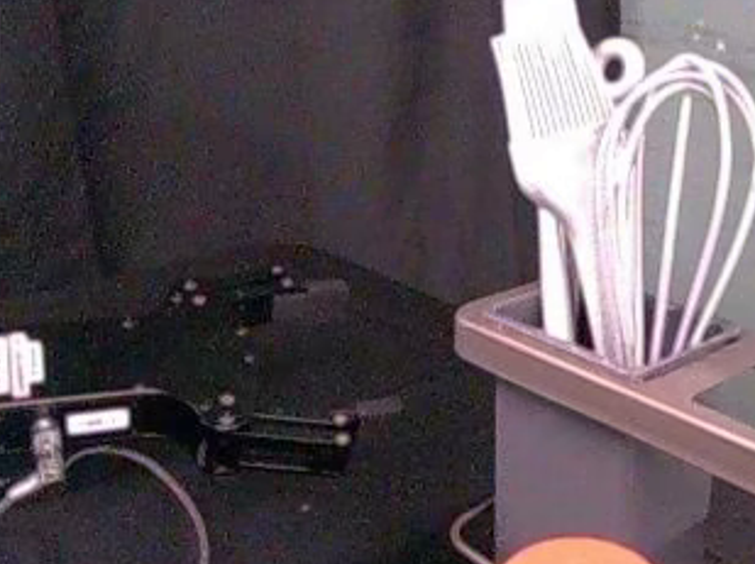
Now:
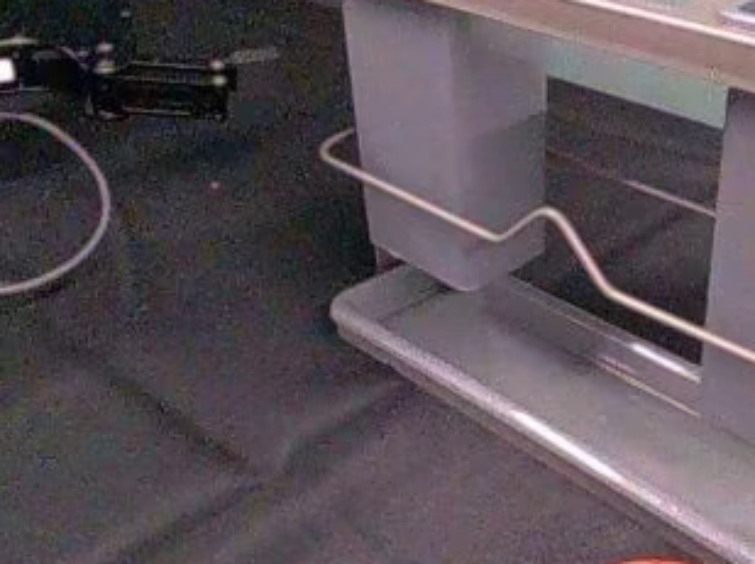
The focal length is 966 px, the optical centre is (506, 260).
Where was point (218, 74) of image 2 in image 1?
[341, 430]
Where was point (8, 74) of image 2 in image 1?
[123, 422]
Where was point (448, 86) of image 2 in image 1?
[615, 503]
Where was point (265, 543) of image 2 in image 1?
out of view
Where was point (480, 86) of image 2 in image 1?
[648, 503]
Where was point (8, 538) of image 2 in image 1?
out of view
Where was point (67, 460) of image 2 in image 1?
out of view
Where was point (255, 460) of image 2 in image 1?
out of view
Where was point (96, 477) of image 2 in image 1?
out of view
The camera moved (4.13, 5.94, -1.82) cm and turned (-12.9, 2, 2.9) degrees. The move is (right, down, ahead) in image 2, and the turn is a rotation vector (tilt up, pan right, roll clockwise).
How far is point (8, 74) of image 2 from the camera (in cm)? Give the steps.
In image 1: (123, 422)
Lens distortion: small
Without the rotation = (123, 422) rotated by (12.9, -2, -2.9) degrees = (92, 224)
Shift in y = 224 − 74 = 150 px
Pixels from centre = 224 − 260 = -36 px
Depth = (focal length × move down − pixels from centre × move ahead) / shift = (966 × 5.94 − (-36) × (-1.82)) / 150 = (5738.04 − 65.52) / 150 = 5672.52 / 150 = 37.8 cm
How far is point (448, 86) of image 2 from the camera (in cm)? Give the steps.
In image 1: (615, 503)
Lens distortion: small
Without the rotation = (615, 503) rotated by (12.9, -2, -2.9) degrees = (584, 275)
Shift in y = 275 − 86 = 189 px
Pixels from centre = 275 − 260 = 15 px
Depth = (focal length × move down − pixels from centre × move ahead) / shift = (966 × 5.94 − 15 × (-1.82)) / 189 = (5738.04 − (-27.3)) / 189 = 5765.34 / 189 = 30.5 cm
